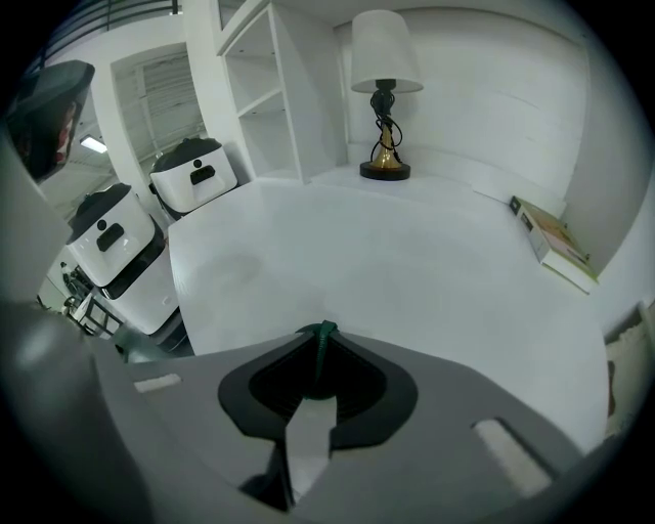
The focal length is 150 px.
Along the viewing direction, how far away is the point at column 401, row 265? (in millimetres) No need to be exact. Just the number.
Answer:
157
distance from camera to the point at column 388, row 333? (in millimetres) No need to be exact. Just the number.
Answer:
110
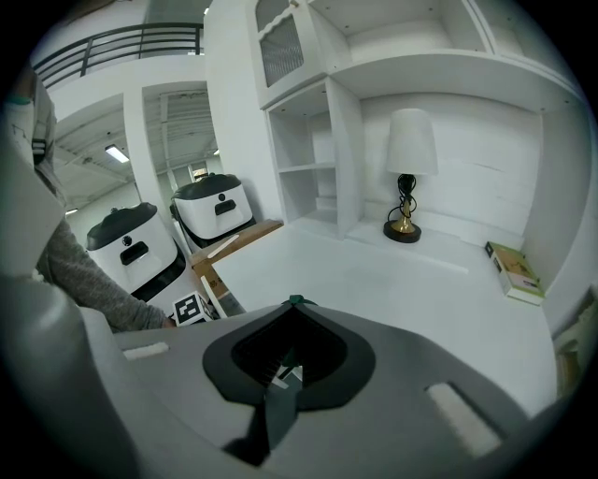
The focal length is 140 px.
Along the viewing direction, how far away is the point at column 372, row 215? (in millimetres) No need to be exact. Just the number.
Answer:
569
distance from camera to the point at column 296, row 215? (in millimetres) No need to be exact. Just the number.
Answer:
669
